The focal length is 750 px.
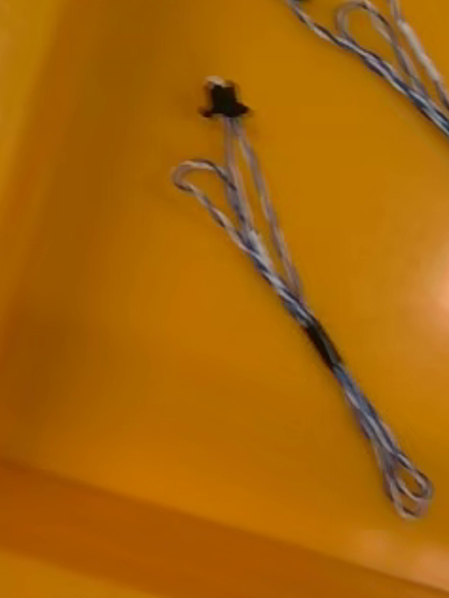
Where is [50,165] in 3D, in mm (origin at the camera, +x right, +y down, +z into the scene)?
(-54, -41, 229)

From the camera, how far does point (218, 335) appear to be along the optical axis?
24.5 cm

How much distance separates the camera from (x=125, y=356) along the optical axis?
24.0cm

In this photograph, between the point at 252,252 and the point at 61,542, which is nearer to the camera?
the point at 61,542

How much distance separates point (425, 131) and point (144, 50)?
94mm

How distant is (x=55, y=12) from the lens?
17.0cm

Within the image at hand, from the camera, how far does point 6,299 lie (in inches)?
9.07

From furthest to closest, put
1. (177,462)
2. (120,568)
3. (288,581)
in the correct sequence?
(177,462)
(288,581)
(120,568)

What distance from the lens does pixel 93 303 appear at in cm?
23.7

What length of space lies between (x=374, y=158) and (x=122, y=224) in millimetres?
84

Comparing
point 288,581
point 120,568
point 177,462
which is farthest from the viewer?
point 177,462

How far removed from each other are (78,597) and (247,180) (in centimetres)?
13.6

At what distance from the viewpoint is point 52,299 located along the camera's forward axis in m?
0.235

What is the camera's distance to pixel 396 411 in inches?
10.12

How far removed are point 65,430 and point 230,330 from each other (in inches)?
2.47

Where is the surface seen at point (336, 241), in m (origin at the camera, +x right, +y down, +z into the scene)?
(0.036, -0.018, 0.251)

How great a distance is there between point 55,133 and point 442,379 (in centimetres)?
15.0

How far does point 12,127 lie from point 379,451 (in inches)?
6.28

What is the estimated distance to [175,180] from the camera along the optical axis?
240 millimetres

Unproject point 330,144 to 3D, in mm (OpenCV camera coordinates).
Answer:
(33, -49, 249)

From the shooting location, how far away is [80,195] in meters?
0.235

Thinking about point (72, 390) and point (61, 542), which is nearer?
point (61, 542)
